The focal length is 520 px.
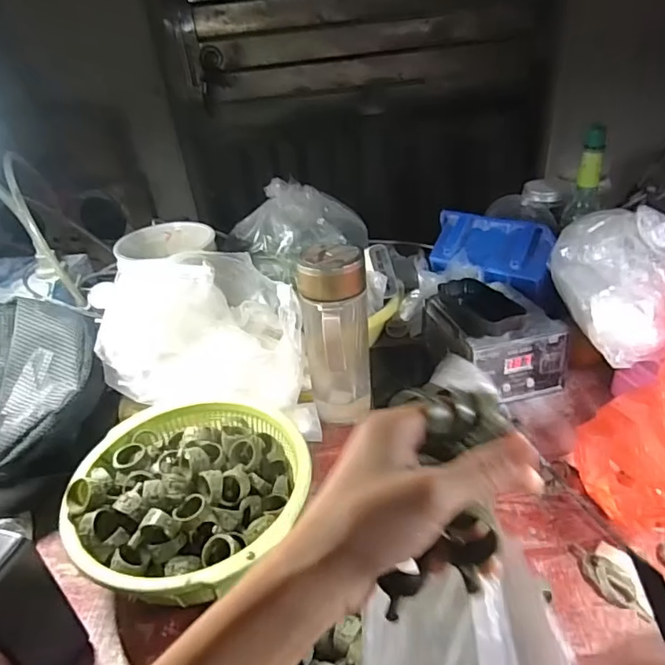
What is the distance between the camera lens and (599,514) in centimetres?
46.1

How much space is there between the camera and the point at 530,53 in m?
1.196

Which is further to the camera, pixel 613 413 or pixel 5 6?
pixel 5 6

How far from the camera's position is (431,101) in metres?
1.252

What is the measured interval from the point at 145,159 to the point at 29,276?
571 mm

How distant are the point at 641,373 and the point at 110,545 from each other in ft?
1.715

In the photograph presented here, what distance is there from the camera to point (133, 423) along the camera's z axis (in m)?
0.502

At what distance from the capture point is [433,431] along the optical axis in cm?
25.5

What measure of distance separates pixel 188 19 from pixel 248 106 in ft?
0.677

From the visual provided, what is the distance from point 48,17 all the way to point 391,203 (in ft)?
2.683

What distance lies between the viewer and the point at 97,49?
1008 millimetres

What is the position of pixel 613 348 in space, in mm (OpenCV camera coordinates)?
(269, 15, 501)

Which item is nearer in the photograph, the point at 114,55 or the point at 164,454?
the point at 164,454

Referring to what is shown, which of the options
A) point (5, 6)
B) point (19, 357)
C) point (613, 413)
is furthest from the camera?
point (5, 6)

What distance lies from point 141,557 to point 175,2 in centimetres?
110.3

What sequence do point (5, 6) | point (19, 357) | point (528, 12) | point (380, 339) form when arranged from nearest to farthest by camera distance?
1. point (19, 357)
2. point (380, 339)
3. point (5, 6)
4. point (528, 12)

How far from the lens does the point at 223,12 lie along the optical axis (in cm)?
111.4

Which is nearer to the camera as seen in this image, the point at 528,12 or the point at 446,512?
the point at 446,512

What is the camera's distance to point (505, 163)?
4.317 ft

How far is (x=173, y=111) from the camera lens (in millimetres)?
1151

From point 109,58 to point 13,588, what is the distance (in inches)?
40.15

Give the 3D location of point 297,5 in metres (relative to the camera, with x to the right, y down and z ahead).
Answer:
(-0.075, -0.704, 1.128)

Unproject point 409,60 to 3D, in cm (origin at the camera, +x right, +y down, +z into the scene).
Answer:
(17.6, -62.4, 120.0)
